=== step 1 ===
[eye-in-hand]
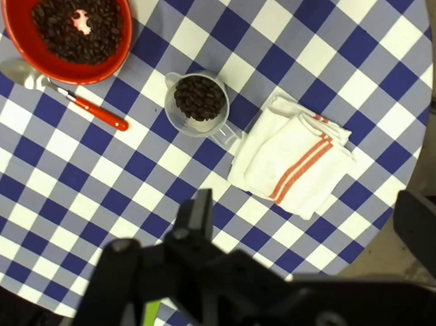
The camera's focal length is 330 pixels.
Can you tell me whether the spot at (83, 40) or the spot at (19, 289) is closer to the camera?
The spot at (83, 40), by the look of it.
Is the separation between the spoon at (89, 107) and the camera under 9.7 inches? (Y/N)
N
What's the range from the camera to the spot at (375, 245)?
59.2 inches from the camera.
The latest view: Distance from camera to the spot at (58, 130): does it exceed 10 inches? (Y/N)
Y
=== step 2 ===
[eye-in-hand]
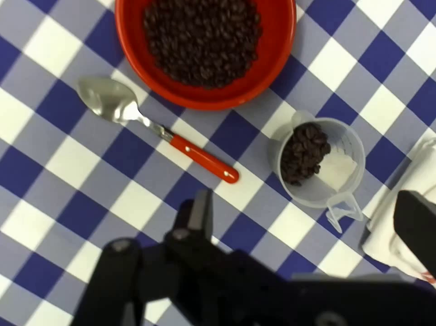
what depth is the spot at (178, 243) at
Somewhere near 4.5 inches.
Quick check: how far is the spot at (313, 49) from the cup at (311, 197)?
~6.8 inches
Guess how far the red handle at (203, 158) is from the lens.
Close to 14.5 inches.
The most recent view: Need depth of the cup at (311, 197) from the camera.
Around 15.6 inches.
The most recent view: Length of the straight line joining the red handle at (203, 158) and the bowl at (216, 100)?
2.9 inches
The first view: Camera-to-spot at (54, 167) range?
Roughly 22.9 inches from the viewpoint.
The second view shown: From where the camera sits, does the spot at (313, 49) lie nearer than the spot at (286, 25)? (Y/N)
N
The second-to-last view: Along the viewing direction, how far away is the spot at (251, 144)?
Approximately 20.1 inches.
